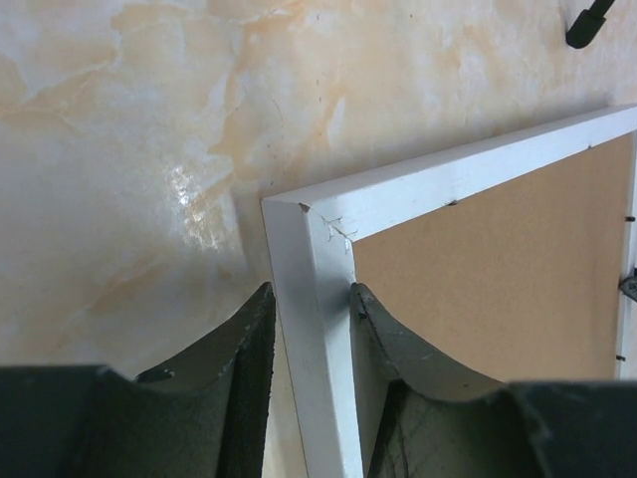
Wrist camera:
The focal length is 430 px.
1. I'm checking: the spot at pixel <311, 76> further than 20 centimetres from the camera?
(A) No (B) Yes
(A) No
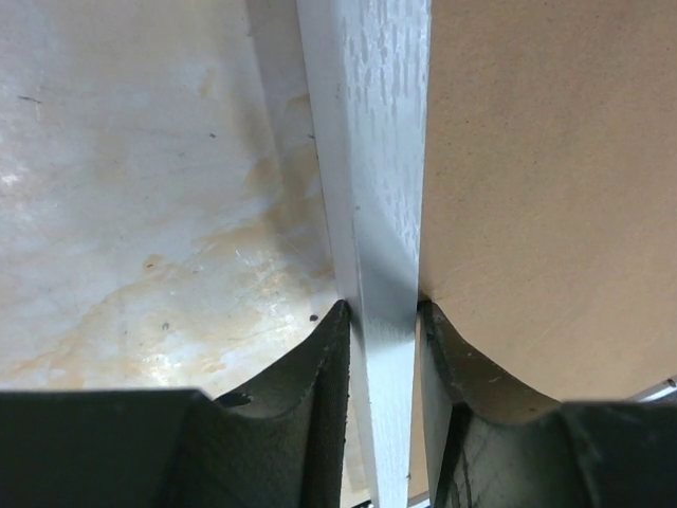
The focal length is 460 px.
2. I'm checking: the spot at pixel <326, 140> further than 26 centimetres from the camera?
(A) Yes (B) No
(B) No
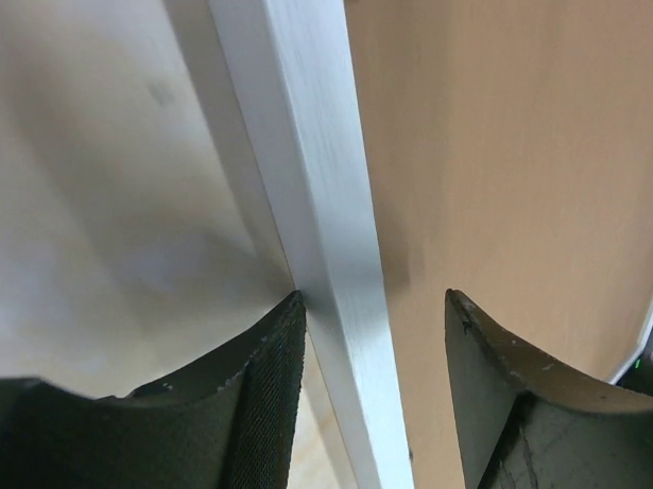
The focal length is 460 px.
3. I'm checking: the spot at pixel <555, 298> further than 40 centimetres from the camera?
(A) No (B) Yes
(A) No
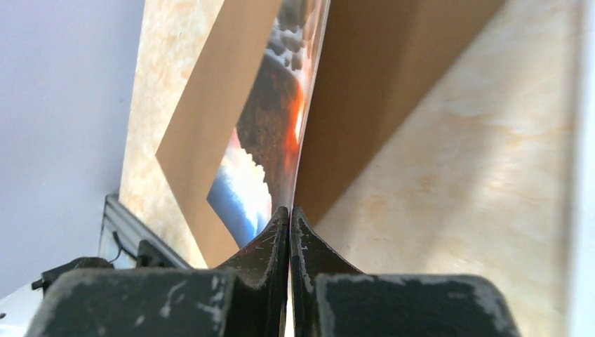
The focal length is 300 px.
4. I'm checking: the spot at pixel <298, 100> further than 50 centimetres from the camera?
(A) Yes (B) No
(B) No
